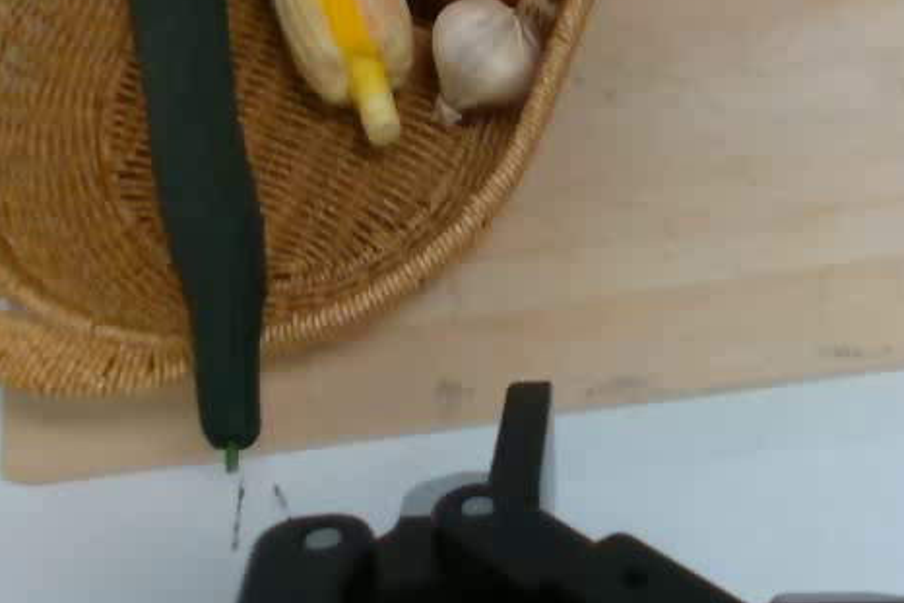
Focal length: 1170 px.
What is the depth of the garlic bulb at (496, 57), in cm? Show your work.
Actual span: about 4.3 cm
Edges: (435, 60), (538, 56)
Apparent span = sqrt((538 - 435)^2 + (60 - 56)^2) = 103 px
Distance from the camera = focal length * actual span / apparent span = 1170 * 4.3 / 103 = 48.8 cm
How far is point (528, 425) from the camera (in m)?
0.161
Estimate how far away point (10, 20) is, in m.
0.523
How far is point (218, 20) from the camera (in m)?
0.514
